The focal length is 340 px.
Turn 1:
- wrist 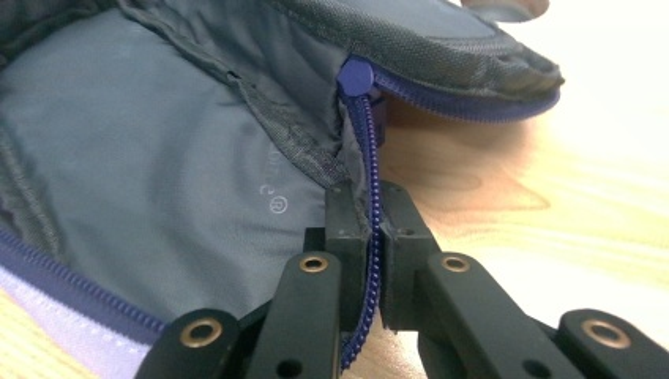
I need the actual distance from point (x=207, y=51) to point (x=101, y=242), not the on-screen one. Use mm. 109 millimetres
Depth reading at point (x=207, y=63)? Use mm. 166 millimetres
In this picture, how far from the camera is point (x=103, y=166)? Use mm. 135 millimetres
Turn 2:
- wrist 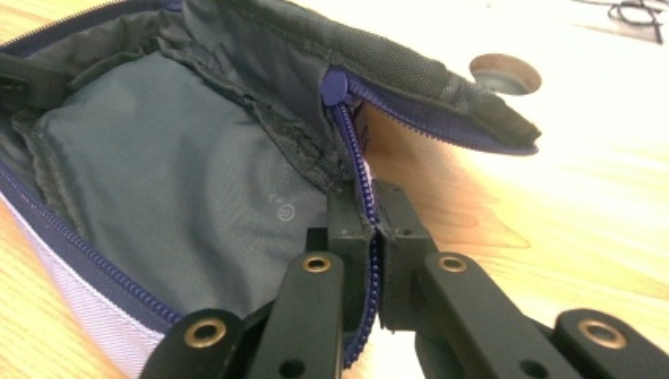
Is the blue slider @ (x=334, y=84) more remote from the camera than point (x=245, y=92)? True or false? false
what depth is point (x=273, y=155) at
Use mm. 180 millimetres
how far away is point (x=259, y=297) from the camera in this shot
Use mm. 128 millimetres
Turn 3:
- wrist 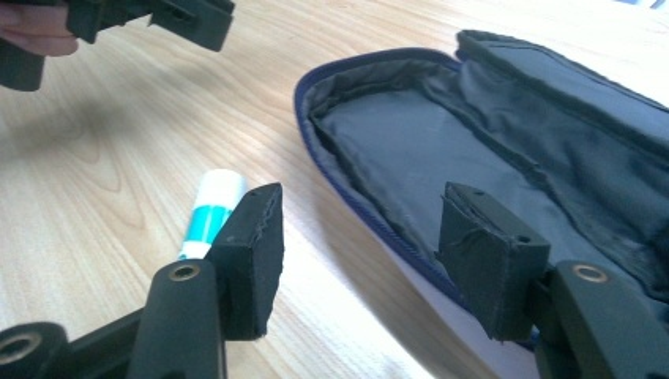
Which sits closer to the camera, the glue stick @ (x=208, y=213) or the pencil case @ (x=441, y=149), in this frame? the glue stick
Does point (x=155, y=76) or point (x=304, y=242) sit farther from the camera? point (x=155, y=76)
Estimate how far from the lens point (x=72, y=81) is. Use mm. 309 millimetres
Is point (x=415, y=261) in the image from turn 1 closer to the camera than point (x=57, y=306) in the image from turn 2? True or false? true
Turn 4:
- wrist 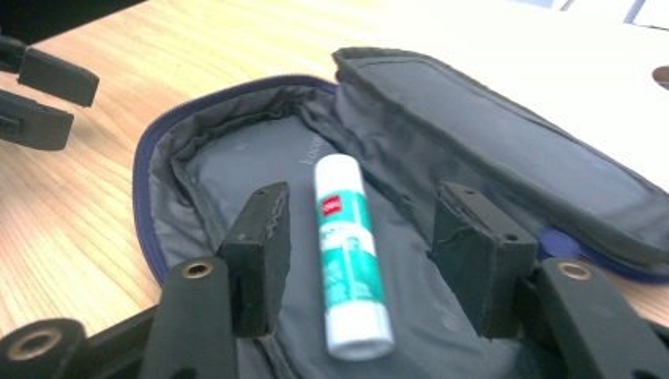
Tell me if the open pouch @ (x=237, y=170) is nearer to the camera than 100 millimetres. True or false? false
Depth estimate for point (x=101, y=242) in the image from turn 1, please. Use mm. 109 millimetres
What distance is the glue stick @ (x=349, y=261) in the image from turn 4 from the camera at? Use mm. 143 millimetres
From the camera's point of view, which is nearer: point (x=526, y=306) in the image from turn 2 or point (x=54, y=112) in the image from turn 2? point (x=526, y=306) in the image from turn 2
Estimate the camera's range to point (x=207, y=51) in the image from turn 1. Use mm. 173 millimetres
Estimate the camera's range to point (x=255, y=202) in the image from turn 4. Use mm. 88 millimetres
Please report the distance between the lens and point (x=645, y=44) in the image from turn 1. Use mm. 168 millimetres
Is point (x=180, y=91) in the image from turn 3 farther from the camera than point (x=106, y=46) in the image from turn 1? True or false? true
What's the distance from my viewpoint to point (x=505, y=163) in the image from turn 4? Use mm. 154 millimetres
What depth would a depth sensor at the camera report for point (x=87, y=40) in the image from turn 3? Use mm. 194 millimetres
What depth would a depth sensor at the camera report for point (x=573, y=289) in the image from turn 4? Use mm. 60 millimetres
